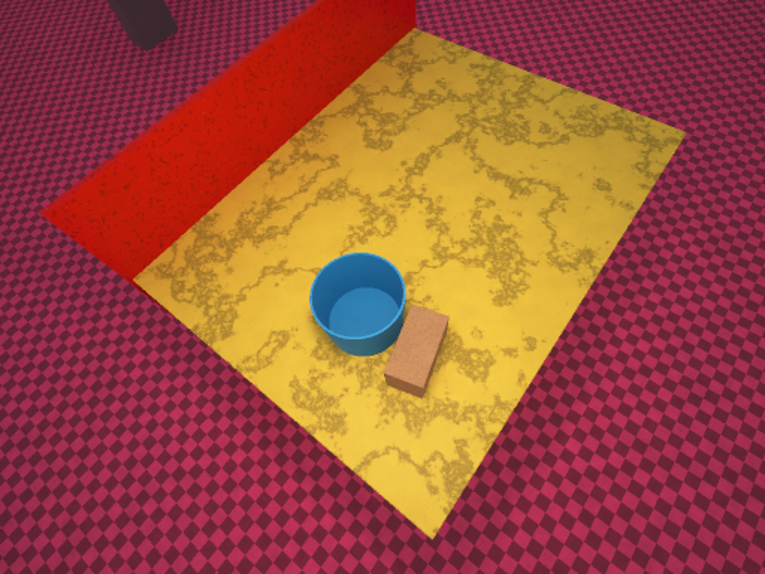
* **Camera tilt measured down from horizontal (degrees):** 62°
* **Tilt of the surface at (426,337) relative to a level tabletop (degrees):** 0°
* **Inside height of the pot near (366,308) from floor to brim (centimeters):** 13.7 centimetres
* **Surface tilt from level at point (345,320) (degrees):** 0°
